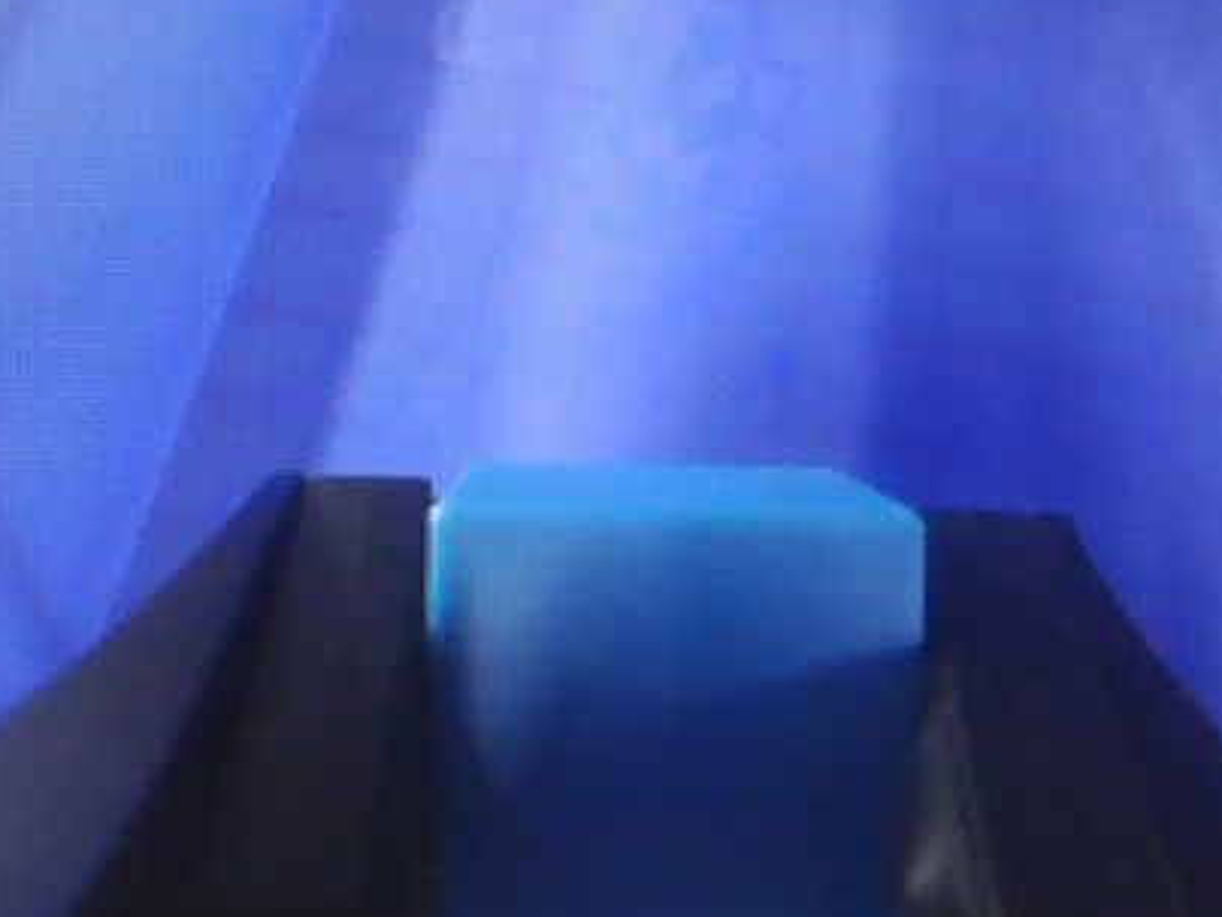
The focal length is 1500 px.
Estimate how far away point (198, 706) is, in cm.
8.1
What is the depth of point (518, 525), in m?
0.10
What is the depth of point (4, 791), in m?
0.07
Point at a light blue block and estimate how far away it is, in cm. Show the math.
Location: (666, 682)
Endpoints: (434, 739), (912, 746)
Size in the image = √((912 - 434)² + (746 - 739)²) = 478 px
Real size ≈ 3.1 cm
Depth = focal length · real size / size in the image = 1500 · 3.1 / 478 = 9.7 cm
